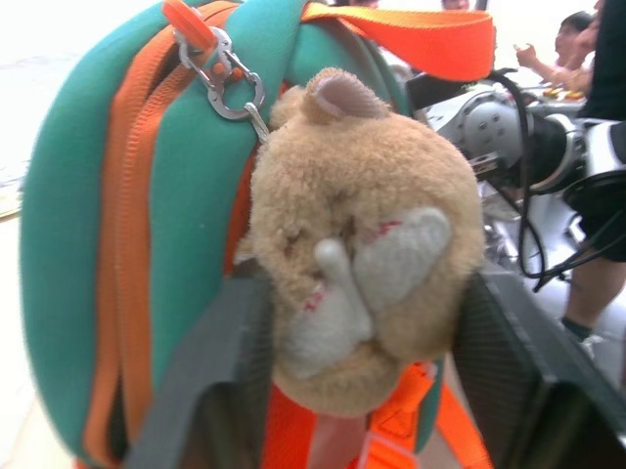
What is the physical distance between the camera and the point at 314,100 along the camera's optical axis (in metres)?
0.086

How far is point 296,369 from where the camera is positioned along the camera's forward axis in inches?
3.46

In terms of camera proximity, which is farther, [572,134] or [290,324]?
[572,134]

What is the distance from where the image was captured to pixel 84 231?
105 mm

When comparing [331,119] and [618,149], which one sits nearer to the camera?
[331,119]

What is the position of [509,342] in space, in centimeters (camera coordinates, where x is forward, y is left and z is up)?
(6.5, -3.3, -1.8)

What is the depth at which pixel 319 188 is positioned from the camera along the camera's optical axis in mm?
83

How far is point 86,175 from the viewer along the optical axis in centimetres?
10.2

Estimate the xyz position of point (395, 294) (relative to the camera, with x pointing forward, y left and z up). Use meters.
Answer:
(0.083, -0.018, -0.013)

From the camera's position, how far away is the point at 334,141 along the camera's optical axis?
8.5cm

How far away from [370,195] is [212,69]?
55 mm

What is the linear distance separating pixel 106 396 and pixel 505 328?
0.109 metres

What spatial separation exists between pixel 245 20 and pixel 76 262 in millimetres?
84

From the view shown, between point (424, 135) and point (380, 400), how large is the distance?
0.205ft

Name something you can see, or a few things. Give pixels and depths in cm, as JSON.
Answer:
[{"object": "bear", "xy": [363, 214], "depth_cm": 8.3}]

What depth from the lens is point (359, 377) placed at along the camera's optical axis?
0.285 feet

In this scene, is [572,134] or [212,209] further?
[572,134]

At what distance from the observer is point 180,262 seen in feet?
0.307
